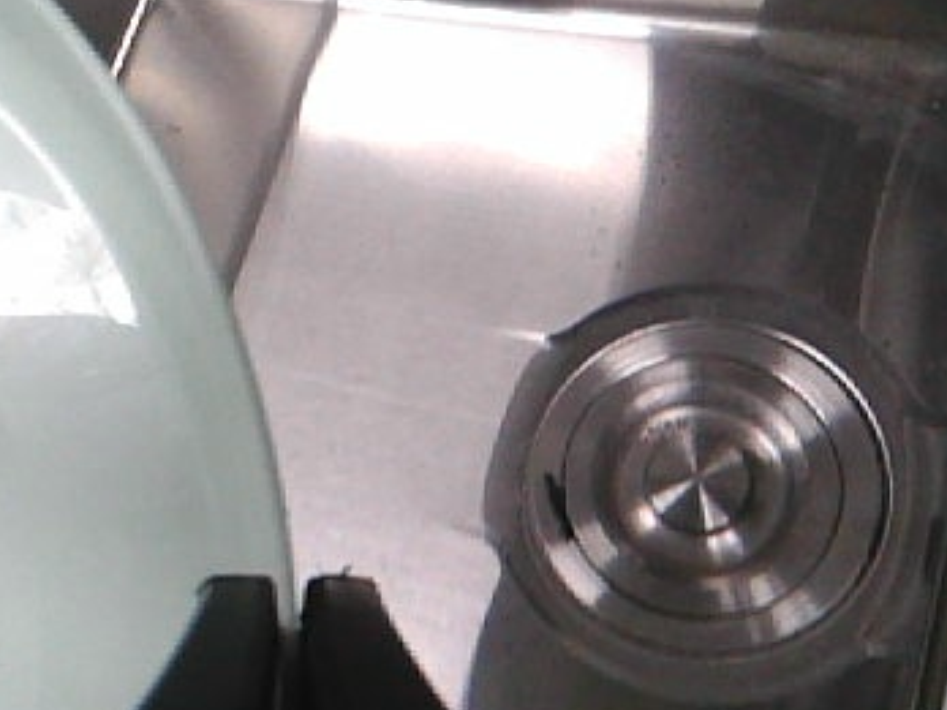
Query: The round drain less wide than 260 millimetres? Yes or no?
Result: yes
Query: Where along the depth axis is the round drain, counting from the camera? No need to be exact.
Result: about 445 millimetres
